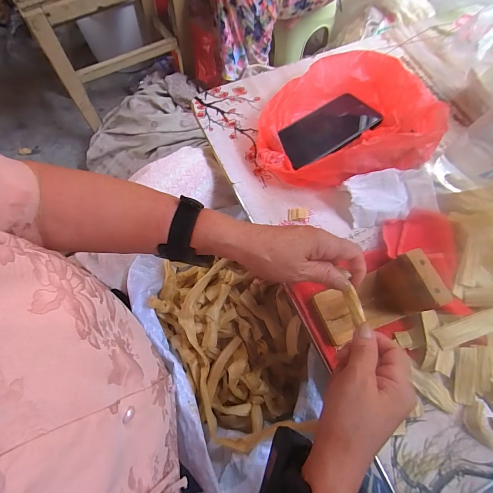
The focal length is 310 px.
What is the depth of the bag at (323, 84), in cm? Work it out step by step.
Opposite edges: (256, 152), (449, 109)
Physical size ≈ 27.1 cm
Size in pixels = √((449 − 256)² + (152 − 109)²) = 198 px
Depth = focal length × physical size ÷ size in pixels = 310 × 27.1 ÷ 198 = 42.4 cm
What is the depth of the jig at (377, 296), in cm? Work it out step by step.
Opposite edges: (323, 326), (437, 273)
Physical size ≈ 13.4 cm
Size in pixels = √((437 − 323)² + (326 − 273)²) = 126 px
Depth = focal length × physical size ÷ size in pixels = 310 × 13.4 ÷ 126 = 33.0 cm
